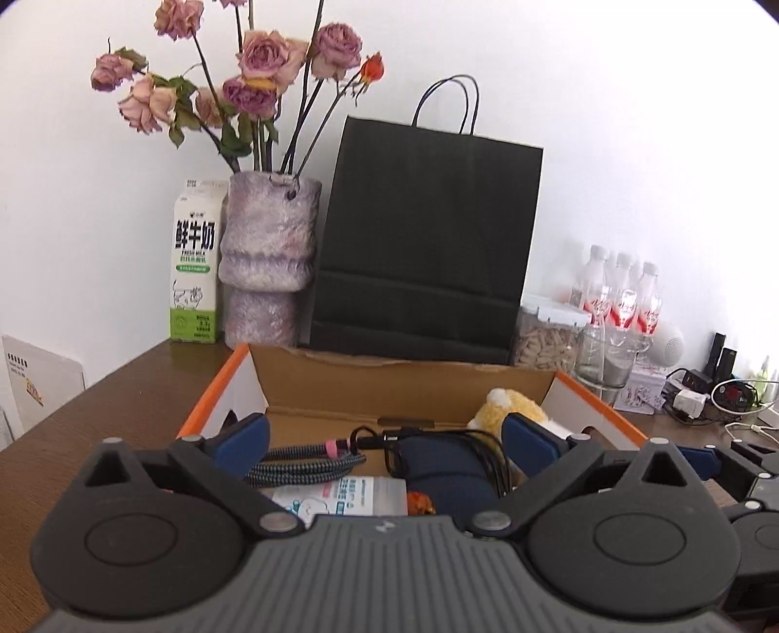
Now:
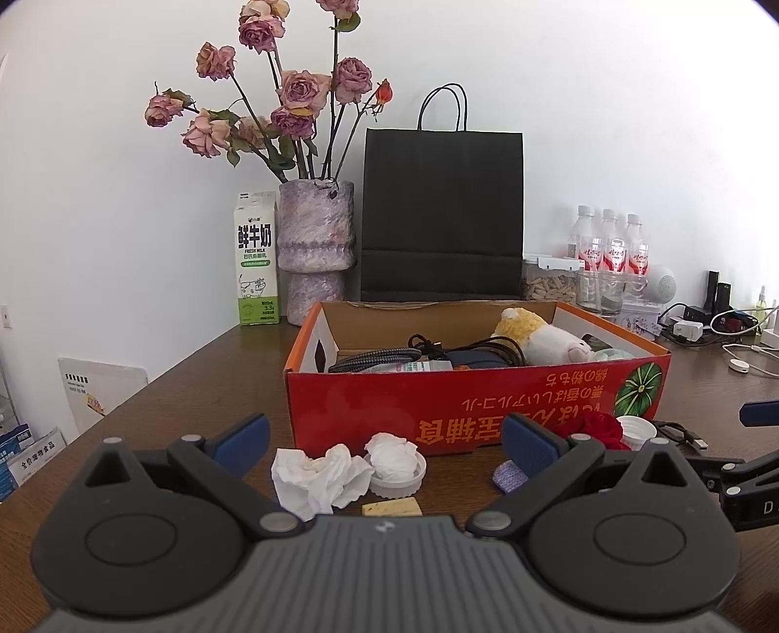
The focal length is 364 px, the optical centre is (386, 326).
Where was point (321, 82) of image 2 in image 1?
[295, 48]
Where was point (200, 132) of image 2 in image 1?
[137, 101]
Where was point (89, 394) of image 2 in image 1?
[28, 379]
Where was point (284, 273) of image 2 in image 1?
[224, 285]
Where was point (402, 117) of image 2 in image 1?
[394, 107]
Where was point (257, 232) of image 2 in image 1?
[198, 230]
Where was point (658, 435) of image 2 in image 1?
hidden
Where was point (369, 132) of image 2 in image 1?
[349, 120]
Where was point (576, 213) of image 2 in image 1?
[588, 253]
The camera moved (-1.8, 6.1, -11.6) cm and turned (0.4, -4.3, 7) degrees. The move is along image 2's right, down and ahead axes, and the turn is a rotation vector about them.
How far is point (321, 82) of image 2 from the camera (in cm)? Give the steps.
In image 1: (295, 48)
Lens distortion: too large to triangulate
Depth by eye ≈ 42.4 cm
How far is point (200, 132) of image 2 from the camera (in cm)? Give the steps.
In image 1: (137, 101)
Lens distortion: too large to triangulate
Depth by eye ≈ 40.9 cm
